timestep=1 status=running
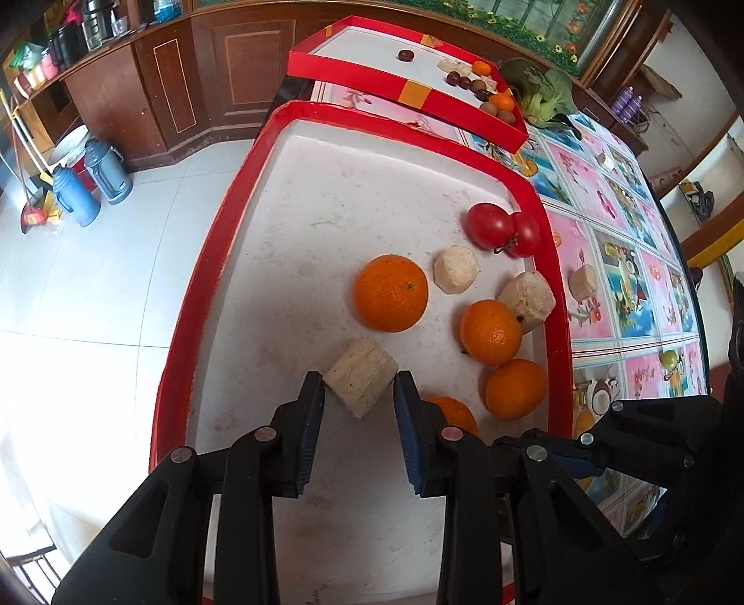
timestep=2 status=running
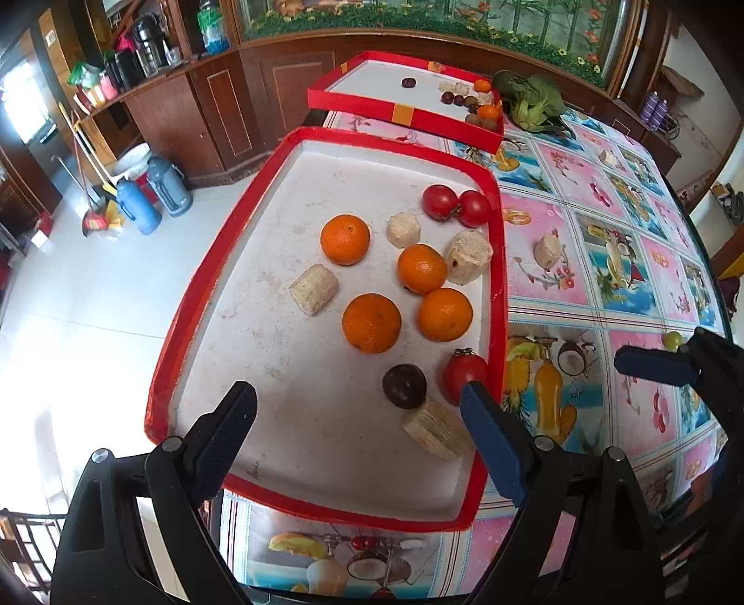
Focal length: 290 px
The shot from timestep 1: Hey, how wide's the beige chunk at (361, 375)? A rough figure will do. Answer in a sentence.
The estimated width of the beige chunk at (361, 375) is 24 mm.
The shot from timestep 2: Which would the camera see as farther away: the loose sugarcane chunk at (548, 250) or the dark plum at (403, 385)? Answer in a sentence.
Comparing the loose sugarcane chunk at (548, 250) with the dark plum at (403, 385), the object at greater depth is the loose sugarcane chunk.
